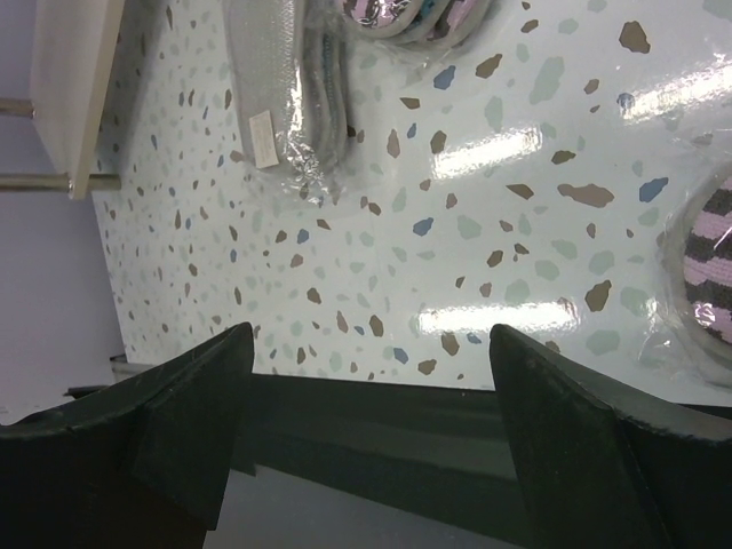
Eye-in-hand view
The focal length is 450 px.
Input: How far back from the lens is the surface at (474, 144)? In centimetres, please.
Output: 29.7 cm from the camera.
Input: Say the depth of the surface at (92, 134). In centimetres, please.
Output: It's roughly 56.0 cm from the lens.
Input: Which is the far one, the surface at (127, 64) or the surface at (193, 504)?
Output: The surface at (127, 64), it's more distant.
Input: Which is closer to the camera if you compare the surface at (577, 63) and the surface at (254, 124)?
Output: Pretty sure it's the surface at (577, 63).
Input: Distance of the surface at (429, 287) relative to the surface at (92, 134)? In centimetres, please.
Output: ~49.3 cm
